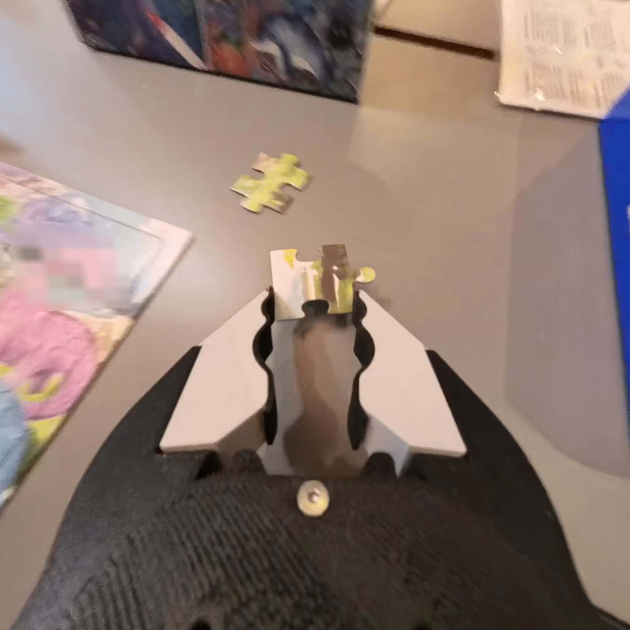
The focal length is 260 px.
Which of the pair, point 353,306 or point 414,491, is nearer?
point 414,491

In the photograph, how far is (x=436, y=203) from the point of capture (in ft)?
0.66

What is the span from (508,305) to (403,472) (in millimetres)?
153

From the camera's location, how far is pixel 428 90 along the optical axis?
25.0 cm

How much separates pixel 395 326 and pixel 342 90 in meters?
0.25

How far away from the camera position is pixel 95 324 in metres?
0.17

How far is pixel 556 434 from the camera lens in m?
0.14

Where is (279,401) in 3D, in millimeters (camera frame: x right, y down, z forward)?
(-21, 49, 152)

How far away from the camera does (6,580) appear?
124mm

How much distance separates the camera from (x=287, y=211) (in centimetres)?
20.1

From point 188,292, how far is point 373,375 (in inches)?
5.69

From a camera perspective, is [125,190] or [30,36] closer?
[125,190]

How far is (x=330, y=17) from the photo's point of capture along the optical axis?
208mm

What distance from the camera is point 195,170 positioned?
0.714 ft

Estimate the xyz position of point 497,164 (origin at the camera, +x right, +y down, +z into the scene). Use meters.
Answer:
(0.148, -0.122, 0.214)

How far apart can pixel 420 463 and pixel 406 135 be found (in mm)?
258

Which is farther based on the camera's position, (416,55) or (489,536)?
(416,55)
